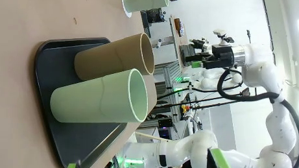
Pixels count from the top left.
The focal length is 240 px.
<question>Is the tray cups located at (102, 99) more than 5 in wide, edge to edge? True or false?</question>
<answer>False.</answer>
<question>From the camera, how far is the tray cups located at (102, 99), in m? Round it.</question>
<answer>0.35 m.</answer>
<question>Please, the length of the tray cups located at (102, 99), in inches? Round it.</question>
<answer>7 in.</answer>
